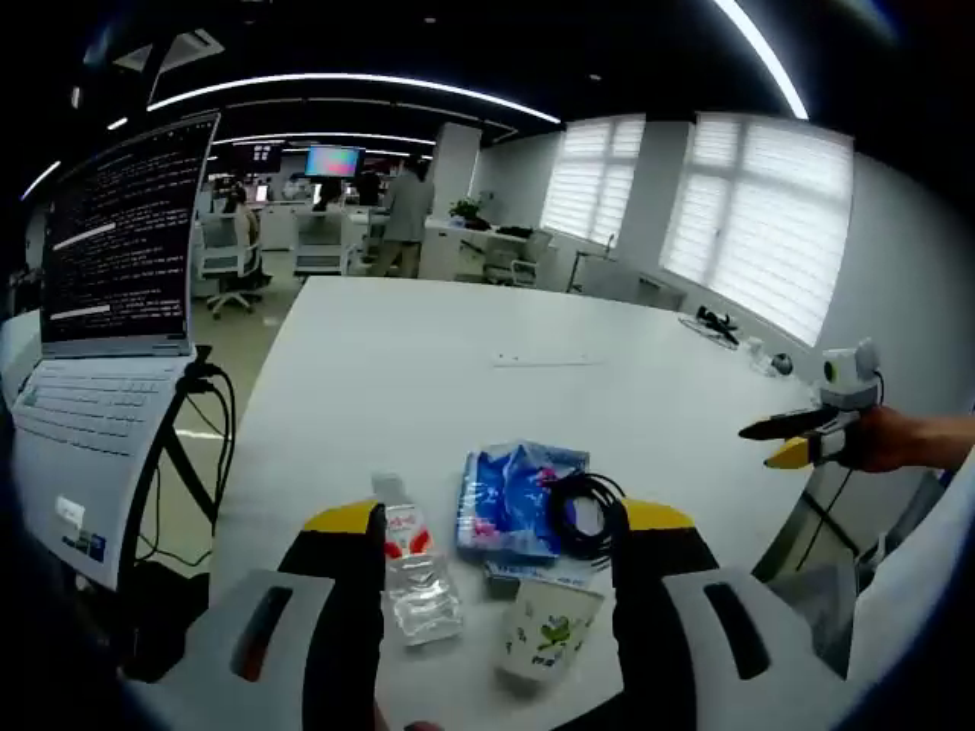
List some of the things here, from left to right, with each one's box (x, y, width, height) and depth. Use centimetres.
1. white office chair: [294, 212, 55, 65]; 219.7 cm
2. computer monitor: [305, 146, 56, 32]; 241.0 cm
3. white office chair: [363, 207, 25, 50]; 276.5 cm
4. clear plastic bottle: [372, 474, 91, 172]; 20.6 cm
5. green potted plant: [448, 198, 32, 27]; 362.7 cm
6. blue tissue pack: [457, 440, 131, 117]; 31.4 cm
7. white office chair: [483, 238, 43, 47]; 362.8 cm
8. white office chair: [510, 230, 43, 58]; 340.2 cm
9. black cable coil: [547, 472, 79, 98]; 29.4 cm

